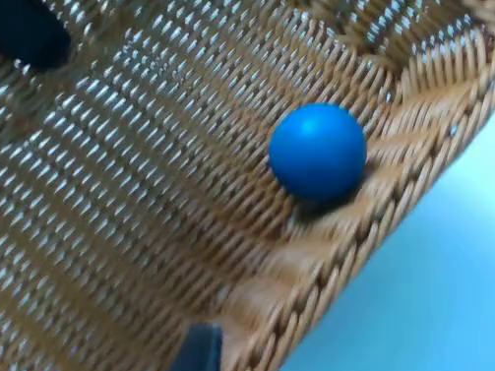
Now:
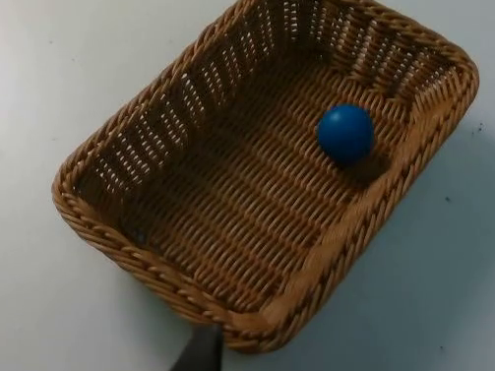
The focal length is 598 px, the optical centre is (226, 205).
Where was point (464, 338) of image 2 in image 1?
out of view
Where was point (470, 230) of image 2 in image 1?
out of view
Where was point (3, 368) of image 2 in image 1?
out of view
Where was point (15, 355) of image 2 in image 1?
out of view
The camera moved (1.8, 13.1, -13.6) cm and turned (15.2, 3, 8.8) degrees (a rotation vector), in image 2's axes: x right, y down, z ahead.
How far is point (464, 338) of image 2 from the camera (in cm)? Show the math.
In image 1: out of view, so can't triangulate
Depth ≈ 42.1 cm
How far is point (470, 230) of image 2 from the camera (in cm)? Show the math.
In image 1: out of view, so can't triangulate
Depth ≈ 46.0 cm
